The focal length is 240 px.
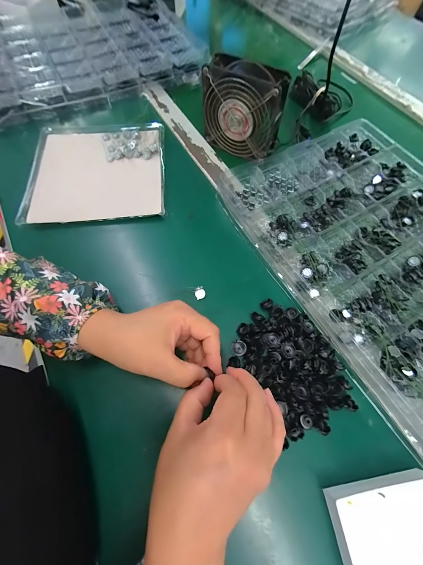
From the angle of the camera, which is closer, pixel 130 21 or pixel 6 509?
pixel 6 509

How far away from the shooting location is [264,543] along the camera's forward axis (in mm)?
211

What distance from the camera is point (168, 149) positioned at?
1.330ft

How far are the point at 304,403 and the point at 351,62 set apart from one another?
2.461ft

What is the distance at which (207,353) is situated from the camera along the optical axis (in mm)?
216

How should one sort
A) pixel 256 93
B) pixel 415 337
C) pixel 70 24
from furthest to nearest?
pixel 70 24, pixel 256 93, pixel 415 337

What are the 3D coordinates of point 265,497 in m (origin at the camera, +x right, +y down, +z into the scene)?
(0.052, 0.206, 0.228)

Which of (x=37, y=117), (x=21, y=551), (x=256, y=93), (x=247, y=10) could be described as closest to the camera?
(x=21, y=551)

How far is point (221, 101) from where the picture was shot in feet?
1.188

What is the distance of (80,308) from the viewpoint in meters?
0.220

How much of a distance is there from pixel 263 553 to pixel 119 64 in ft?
2.547

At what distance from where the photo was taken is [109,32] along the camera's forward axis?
539 millimetres

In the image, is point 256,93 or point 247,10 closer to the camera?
point 256,93

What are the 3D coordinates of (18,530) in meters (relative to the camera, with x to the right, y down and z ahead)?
(-0.169, 0.217, 0.208)

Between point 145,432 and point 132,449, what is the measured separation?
19 mm

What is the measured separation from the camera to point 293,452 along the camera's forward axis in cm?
24.4

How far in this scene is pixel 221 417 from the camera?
0.161 metres

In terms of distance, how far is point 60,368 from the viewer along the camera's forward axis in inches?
10.14

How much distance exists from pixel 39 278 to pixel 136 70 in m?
0.454

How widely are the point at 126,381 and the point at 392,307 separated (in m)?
0.325

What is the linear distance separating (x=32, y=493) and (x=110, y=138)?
488 millimetres

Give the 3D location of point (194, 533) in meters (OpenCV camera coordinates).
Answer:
(-0.011, 0.153, 0.145)

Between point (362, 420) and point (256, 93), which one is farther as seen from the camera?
point (256, 93)
